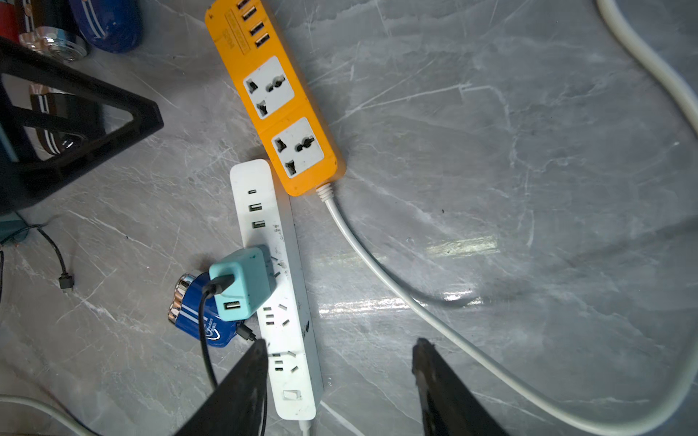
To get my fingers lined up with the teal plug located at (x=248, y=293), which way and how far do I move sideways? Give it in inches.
Left by 3 in
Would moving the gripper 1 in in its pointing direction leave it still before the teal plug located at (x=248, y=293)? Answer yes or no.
Yes
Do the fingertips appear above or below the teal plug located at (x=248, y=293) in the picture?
Below
